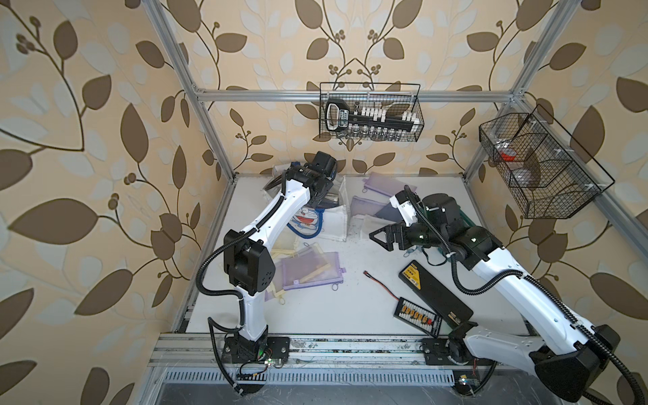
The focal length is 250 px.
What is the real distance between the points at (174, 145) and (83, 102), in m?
0.32
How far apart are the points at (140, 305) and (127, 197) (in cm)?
31.1
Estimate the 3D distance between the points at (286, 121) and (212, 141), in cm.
34.1
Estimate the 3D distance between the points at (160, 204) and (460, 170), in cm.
128.9
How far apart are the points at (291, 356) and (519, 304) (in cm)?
62.2
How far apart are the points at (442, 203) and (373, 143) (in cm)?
65.2
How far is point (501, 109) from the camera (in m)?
0.98
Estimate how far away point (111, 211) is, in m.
0.61
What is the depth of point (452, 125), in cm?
105.2
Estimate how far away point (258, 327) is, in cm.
63.7
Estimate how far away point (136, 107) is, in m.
0.69
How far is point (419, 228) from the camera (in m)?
0.61
